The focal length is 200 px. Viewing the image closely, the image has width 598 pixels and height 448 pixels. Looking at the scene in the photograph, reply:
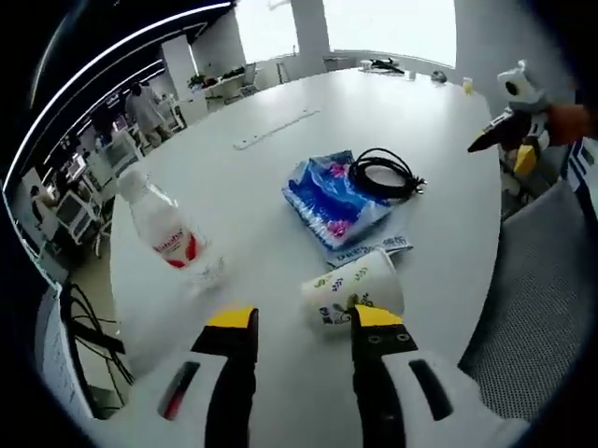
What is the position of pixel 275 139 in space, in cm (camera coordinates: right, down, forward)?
(-7.5, -20.8, 46.0)

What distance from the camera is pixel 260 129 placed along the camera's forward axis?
0.526m

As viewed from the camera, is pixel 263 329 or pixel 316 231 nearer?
pixel 263 329

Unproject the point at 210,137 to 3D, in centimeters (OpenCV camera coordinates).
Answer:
(-32.2, -28.9, 57.2)

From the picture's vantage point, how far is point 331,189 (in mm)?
263

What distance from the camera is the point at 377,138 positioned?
0.399 meters

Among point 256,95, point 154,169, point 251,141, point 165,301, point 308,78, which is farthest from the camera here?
point 308,78

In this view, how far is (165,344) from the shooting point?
179mm

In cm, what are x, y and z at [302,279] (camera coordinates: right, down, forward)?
(-0.3, 6.7, 22.3)

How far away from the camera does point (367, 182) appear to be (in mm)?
280

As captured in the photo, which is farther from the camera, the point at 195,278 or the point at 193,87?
the point at 193,87

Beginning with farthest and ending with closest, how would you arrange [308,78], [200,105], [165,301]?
[200,105] > [308,78] > [165,301]

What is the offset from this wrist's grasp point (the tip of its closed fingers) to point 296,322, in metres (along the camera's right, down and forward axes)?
(-0.006, 0.057, 0.068)

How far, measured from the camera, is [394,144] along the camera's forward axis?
37.8 cm

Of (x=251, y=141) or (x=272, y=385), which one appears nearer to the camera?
(x=272, y=385)

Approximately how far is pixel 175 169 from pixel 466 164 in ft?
2.501

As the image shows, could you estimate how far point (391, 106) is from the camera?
1.759 feet

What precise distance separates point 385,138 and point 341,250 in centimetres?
31.8

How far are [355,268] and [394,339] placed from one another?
89 millimetres

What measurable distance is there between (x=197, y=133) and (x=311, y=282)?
2.494 ft

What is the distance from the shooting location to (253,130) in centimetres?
53.0

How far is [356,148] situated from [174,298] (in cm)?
42.6

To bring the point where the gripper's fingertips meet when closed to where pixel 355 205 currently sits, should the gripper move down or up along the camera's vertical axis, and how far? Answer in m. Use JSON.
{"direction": "up", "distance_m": 0.070}

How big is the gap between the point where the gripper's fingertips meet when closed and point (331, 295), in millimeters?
37

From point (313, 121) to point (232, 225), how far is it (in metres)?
0.378

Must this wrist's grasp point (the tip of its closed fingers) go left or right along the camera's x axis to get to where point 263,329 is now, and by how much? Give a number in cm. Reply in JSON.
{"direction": "left", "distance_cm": 4.4}

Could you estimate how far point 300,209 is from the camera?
0.265 m
